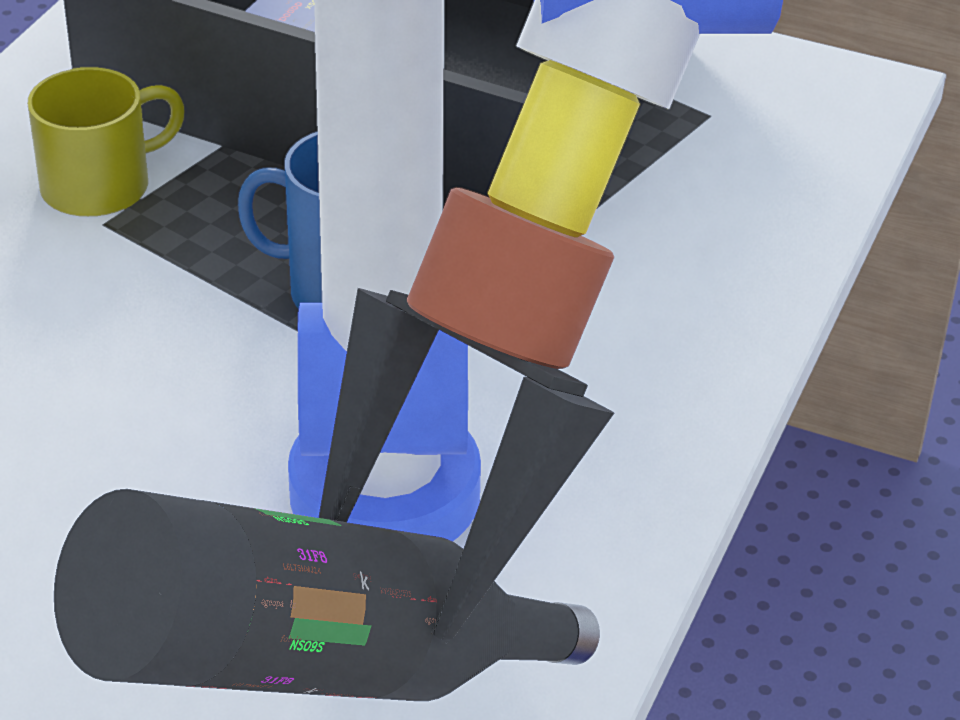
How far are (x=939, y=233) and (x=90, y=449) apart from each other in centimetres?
108.5

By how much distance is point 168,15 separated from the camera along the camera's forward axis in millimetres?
1602

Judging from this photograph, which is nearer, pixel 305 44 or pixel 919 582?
pixel 305 44

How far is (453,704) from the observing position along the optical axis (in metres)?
1.247

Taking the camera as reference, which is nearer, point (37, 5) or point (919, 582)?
point (919, 582)

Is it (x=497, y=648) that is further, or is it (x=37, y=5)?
(x=37, y=5)

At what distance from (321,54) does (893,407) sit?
4.285ft

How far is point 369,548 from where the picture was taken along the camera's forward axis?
92.2 centimetres

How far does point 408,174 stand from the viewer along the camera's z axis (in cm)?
120.5

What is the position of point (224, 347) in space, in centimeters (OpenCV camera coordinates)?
(-17.6, -0.9, 148.2)

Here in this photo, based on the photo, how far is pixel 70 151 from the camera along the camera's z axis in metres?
1.550

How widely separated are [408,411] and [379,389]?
0.975ft

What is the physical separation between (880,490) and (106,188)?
3.569ft

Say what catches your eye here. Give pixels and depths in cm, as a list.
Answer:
- bottle [284, 604]: 86.8 cm

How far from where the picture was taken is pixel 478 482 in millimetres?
1348

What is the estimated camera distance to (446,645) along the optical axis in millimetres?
946

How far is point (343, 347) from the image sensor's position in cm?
126.6

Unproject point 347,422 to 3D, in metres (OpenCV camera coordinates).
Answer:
(-0.060, 0.028, 0.978)
